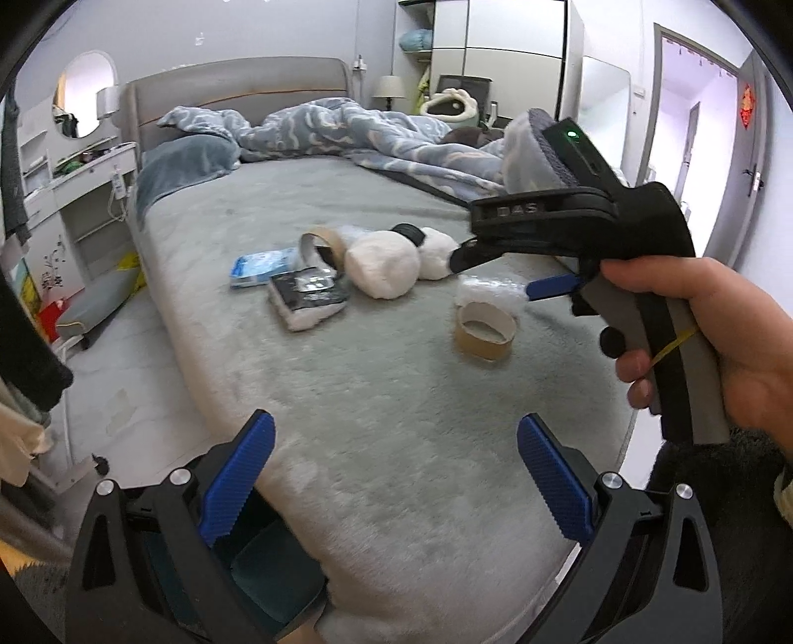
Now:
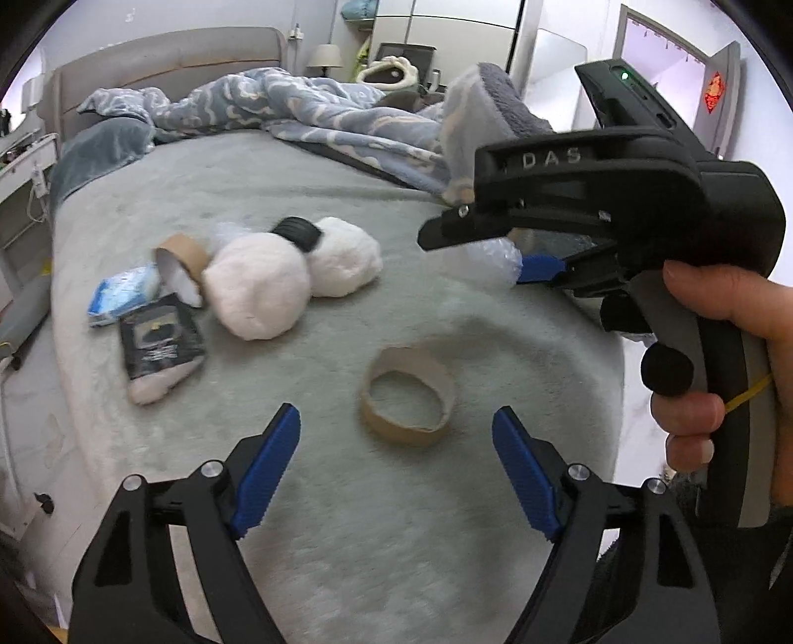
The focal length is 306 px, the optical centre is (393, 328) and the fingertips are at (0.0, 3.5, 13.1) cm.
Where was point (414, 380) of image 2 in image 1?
[486, 325]
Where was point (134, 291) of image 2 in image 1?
[277, 263]
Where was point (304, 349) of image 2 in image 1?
[414, 306]
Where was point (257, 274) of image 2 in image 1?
[389, 254]
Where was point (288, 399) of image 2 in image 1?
[407, 331]
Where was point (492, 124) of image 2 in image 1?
[538, 162]
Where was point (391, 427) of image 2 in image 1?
[475, 343]
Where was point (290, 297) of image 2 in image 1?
[409, 271]
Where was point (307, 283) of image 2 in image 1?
[418, 265]
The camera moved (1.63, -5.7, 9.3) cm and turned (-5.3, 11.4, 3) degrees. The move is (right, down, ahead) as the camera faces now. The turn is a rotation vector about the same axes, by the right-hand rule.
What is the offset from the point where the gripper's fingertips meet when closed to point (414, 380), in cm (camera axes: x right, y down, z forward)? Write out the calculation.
Same point in image 1: (486, 325)
Lens distortion: small
With the camera's turn undone = (486, 325) rotated by (5.3, -11.4, -3) degrees = (422, 294)
Shift in y = 294 - 380 = -86 px
Pixels from centre = 294 - 328 = -34 px
Depth = (focal length * move down - pixels from centre * move ahead) / shift = (306 * (-5.7) - (-34) * 9.3) / (-86) = (-1744.2 - (-316.2)) / (-86) = -1428 / (-86) = 16.6 cm
Right of the camera = (x - centre x) * depth / focal length = (414 - 393) * 16.6 / 306 = 1.1 cm
Down from the camera = (y - centre y) * depth / focal length = (380 - 328) * 16.6 / 306 = 2.8 cm
Offset = (right, down, depth) - fingertips = (1.1, 2.8, 16.6) - (0.0, 3.5, 13.1) = (1.1, -0.7, 3.5) cm
Between the fingers? no
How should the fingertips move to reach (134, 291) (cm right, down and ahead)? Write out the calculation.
Same point in image 1: (277, 263)
Lens distortion: too large to triangulate
Estimated depth ≈ 17.0 cm
Right of the camera ≈ -19.9 cm
Down from the camera ≈ -2.8 cm
Offset = (right, down, depth) - fingertips = (-19.9, -2.8, 17.0) - (0.0, 3.5, 13.1) = (-19.9, -6.3, 3.9) cm
Between the fingers? no
